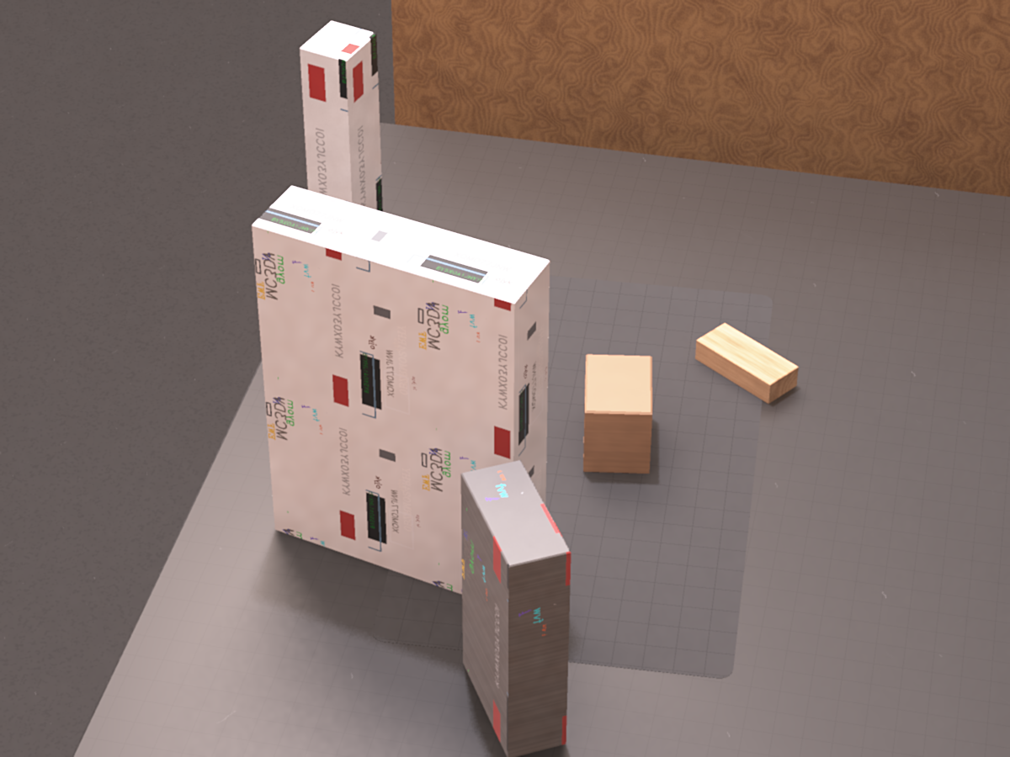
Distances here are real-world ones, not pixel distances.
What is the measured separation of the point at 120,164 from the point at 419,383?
5.607 ft

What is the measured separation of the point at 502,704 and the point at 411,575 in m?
0.175

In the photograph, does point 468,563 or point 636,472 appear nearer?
point 468,563

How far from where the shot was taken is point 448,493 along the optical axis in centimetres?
162.1

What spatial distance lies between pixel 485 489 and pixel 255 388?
39.8 cm

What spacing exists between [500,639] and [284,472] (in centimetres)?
25.3

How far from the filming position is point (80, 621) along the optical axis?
8.274 feet

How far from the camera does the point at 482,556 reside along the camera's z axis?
4.943 feet

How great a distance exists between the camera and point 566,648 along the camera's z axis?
1.510m

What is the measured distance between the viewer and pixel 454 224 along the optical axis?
2026 millimetres

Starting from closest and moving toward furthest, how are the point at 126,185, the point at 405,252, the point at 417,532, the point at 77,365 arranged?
1. the point at 405,252
2. the point at 417,532
3. the point at 77,365
4. the point at 126,185

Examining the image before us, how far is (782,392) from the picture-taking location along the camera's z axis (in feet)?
6.055

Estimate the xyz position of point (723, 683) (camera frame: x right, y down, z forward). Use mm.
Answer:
(145, 203, 1608)

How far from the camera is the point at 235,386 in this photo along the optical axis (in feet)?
9.283

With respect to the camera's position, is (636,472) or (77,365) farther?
(77,365)

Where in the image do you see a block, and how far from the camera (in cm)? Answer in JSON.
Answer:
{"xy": [618, 414], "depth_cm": 174.0}

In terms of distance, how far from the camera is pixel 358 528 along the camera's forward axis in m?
1.684

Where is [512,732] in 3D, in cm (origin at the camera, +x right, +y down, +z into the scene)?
(0.5, 22.5, 154.0)
